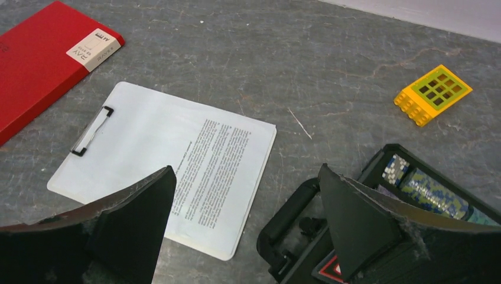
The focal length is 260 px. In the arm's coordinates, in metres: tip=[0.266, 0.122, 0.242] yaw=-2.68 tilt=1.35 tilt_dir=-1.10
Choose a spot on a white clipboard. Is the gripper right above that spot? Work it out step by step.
White clipboard: pixel (152, 130)
Where the gripper would land: (252, 228)
Error right in the picture ≈ -0.168 m
Error up in the picture ≈ 0.157 m
Picture right, in the arm's axes = (cos(yaw), sin(yaw)) = (cos(-2.68), sin(-2.68)) = (-0.895, -0.445)
Picture up, in the arm's axes = (-sin(yaw), cos(yaw)) = (0.445, -0.895)
Move = error right · picture right + error up · picture up = -0.168 · (-0.895, -0.445) + 0.157 · (0.445, -0.895) = (0.220, -0.066) m
Goal = tip + move = (0.266, 0.122) + (0.220, -0.066) = (0.486, 0.056) m
Distance to move = √(0.220² + (-0.066)²) = 0.230 m
Lined up (within 0.02 m)? 0.230 ≥ 0.02, so no
